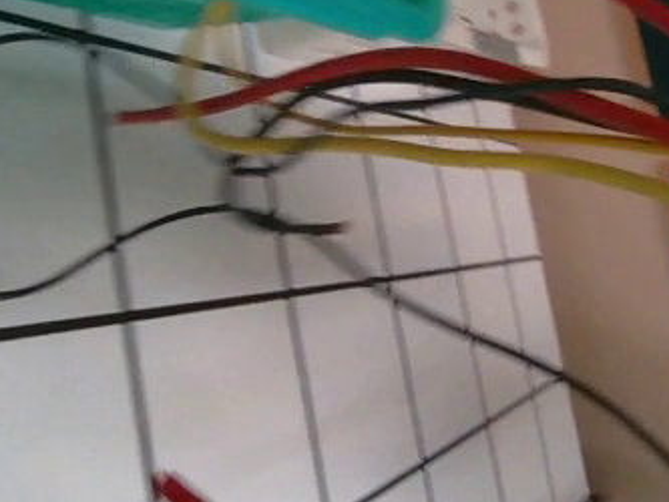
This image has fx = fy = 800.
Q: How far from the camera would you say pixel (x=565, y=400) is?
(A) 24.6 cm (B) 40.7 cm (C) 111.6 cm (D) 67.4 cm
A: D
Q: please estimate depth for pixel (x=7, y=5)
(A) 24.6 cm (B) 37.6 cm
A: A
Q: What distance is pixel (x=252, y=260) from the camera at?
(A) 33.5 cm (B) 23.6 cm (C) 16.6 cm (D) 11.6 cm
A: A
